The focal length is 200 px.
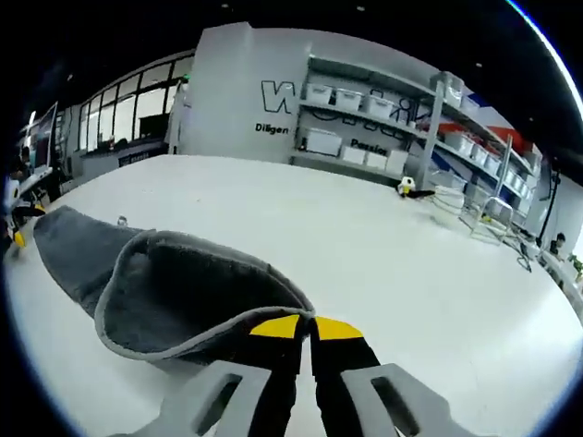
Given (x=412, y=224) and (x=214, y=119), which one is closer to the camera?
(x=412, y=224)

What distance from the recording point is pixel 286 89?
2.148 metres

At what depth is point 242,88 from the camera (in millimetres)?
2145

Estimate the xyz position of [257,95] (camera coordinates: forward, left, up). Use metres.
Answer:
(2.200, 0.471, 1.638)

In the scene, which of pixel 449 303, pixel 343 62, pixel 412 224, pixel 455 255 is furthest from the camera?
pixel 343 62

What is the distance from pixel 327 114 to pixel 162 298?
258.3cm

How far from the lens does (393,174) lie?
1.904 metres

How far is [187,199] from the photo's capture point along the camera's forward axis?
1.380ft

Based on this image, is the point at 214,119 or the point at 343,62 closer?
the point at 343,62

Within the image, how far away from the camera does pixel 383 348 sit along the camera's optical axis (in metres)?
0.149

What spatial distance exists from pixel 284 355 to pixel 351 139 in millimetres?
2630

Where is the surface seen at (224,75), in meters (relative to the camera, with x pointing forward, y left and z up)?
(2.025, 0.932, 1.964)

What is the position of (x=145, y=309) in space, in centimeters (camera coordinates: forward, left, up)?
(14.0, 14.9, -8.9)

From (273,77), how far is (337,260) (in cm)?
266.5

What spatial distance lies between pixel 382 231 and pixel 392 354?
303 millimetres

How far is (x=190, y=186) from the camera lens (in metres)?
0.505

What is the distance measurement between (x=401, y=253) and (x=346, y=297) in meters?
0.182

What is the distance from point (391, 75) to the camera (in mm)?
1440

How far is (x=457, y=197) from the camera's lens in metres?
0.463

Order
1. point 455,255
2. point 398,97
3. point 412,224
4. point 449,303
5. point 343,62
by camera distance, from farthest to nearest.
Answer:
point 398,97 → point 343,62 → point 412,224 → point 455,255 → point 449,303

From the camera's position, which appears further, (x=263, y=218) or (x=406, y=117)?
(x=406, y=117)

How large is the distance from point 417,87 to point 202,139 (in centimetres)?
278.0

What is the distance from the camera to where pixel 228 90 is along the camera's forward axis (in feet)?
7.010
